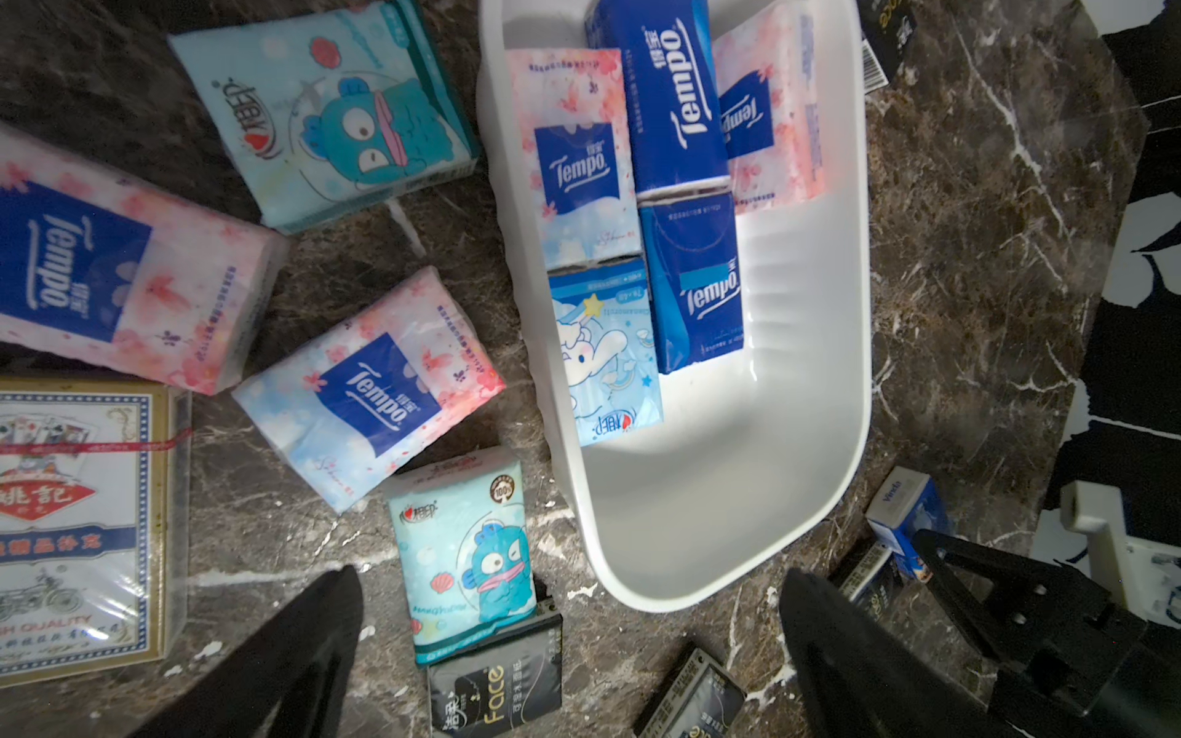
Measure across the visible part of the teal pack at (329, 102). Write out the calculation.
Actual span: about 6.8 cm
Edges: (222, 138), (438, 66)
Span in the image = sqrt((438 - 222)^2 + (138 - 66)^2) = 228 px
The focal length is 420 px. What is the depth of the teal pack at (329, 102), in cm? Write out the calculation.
Depth = focal length * actual span / span in the image = 420 * 6.8 / 228 = 12.5 cm
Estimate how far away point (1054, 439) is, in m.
0.487
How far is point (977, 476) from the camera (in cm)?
41.5
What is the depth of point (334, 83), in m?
0.129
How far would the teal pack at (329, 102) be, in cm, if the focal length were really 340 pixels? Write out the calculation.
Depth = focal length * actual span / span in the image = 340 * 6.8 / 228 = 10.1 cm
